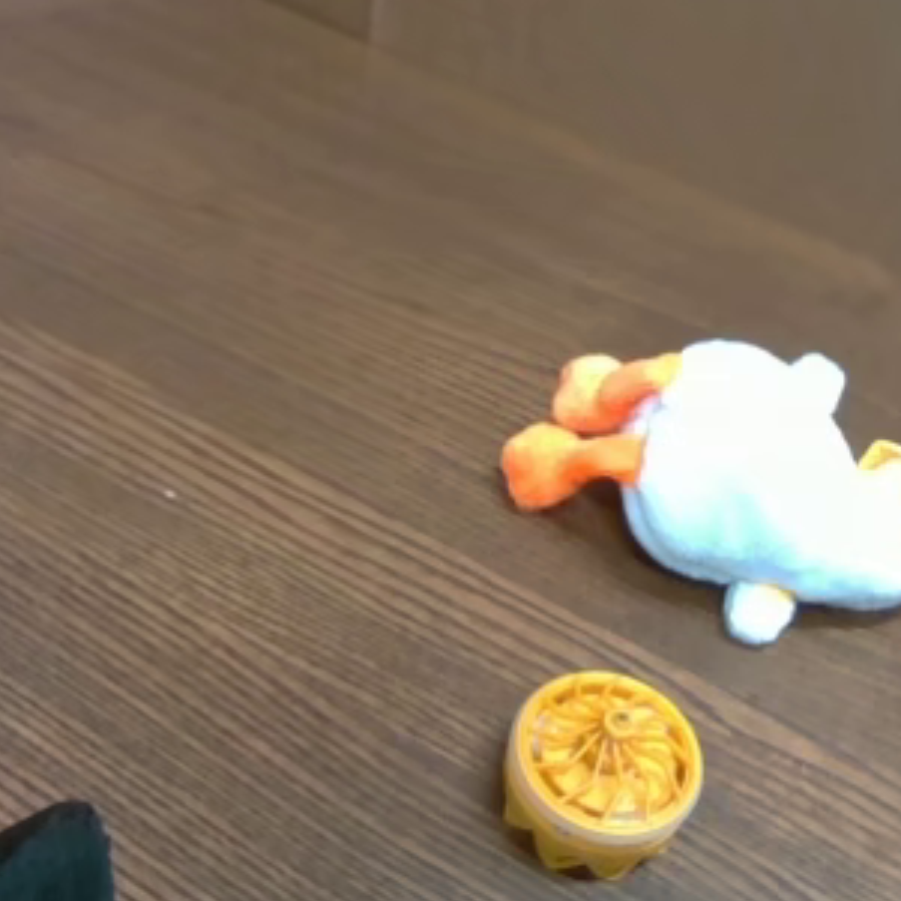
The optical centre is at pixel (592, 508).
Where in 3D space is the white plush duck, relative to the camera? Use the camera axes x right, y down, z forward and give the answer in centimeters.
(6.3, 0.4, 31.0)
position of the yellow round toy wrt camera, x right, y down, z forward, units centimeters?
(0.3, 6.1, 25.1)
